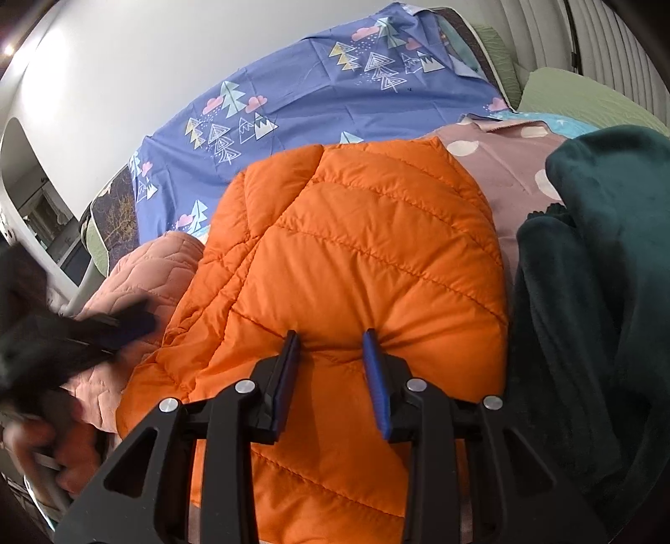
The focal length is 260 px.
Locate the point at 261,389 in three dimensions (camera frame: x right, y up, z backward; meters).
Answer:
(-0.024, -0.041, -0.079)

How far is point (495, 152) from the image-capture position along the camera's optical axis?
0.362 meters

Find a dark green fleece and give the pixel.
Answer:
(595, 293)

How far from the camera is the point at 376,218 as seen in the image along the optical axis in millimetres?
152

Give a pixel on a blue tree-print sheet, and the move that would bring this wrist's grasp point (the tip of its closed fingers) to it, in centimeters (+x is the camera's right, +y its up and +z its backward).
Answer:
(314, 92), offset (-5.6, 61.6, -55.3)

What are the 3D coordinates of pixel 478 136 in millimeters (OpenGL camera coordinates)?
(303, 277, -409)

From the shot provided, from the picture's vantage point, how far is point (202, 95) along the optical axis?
719 millimetres

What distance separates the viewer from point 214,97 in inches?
28.32

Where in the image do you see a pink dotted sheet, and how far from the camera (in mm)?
(515,168), 324 mm

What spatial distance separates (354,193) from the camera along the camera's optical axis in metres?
0.166

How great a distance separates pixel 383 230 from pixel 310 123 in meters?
0.744

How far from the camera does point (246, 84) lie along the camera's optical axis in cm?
69.2

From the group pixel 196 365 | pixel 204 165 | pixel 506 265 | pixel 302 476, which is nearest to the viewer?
pixel 302 476

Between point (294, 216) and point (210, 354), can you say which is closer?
point (210, 354)

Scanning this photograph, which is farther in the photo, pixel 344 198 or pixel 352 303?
pixel 344 198

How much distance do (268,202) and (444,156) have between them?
0.169 meters

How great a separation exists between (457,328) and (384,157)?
0.148 metres

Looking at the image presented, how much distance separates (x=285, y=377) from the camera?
0.089m

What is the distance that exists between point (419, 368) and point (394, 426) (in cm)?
4.9

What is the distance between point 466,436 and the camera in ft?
0.202
